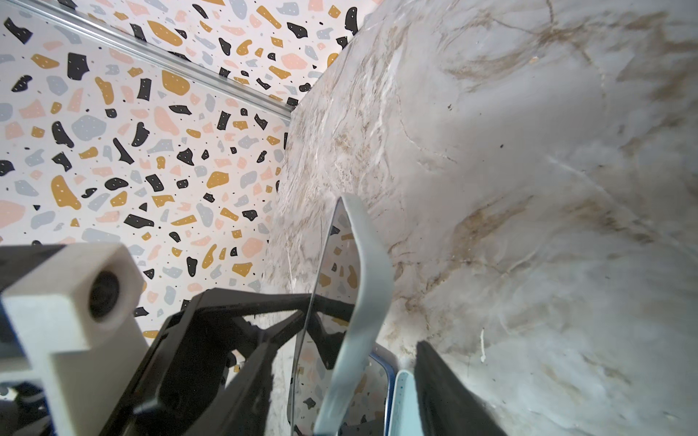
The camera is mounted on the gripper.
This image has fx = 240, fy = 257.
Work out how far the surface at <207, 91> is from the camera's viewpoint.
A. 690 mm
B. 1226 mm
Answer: A
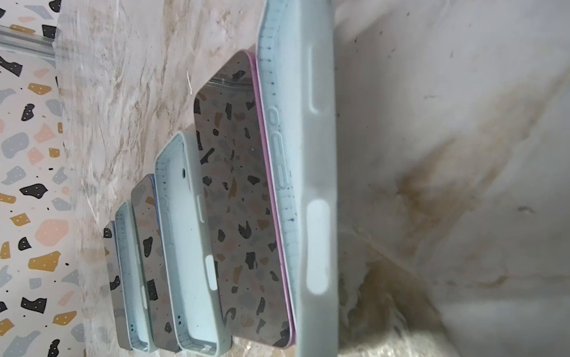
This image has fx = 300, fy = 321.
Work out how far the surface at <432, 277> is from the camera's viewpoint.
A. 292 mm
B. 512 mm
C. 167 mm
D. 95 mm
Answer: D
